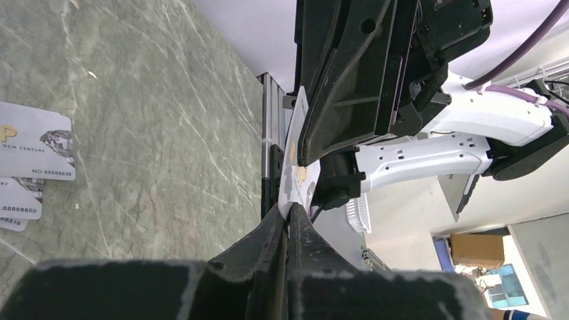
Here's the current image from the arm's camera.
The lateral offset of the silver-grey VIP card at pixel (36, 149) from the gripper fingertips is 18.6 cm left.
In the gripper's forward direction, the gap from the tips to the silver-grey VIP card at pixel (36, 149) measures 6.9 cm.
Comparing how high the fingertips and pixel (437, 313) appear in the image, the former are higher.
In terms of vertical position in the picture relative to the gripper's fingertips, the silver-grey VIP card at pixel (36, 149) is further up.
